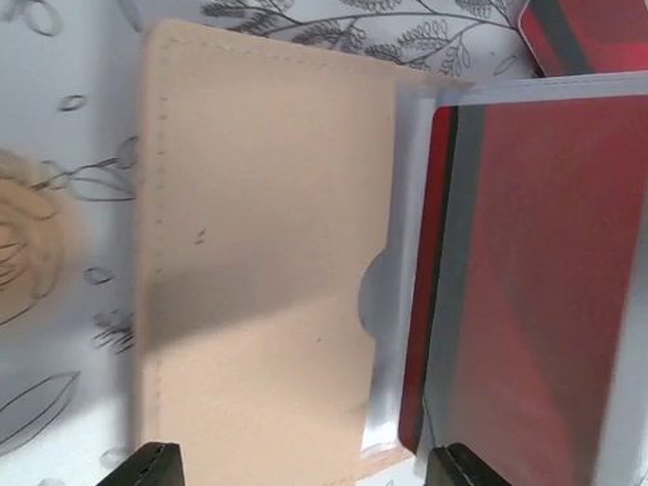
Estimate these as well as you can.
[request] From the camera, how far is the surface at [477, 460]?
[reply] 8.2 centimetres
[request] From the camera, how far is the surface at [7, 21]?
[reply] 8.7 centimetres
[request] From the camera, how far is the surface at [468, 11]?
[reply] 15.2 centimetres
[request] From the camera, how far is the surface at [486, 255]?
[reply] 12.5 centimetres
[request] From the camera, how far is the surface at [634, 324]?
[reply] 9.8 centimetres
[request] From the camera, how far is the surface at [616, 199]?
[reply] 9.9 centimetres
